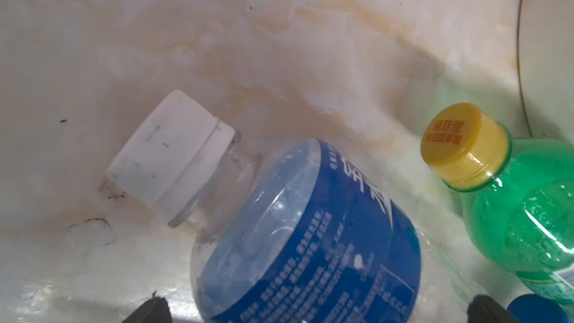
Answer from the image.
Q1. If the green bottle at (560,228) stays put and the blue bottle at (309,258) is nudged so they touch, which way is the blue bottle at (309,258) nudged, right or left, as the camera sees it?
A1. right

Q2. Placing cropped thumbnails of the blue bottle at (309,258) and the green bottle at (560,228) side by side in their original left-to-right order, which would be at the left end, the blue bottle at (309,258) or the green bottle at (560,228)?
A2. the blue bottle

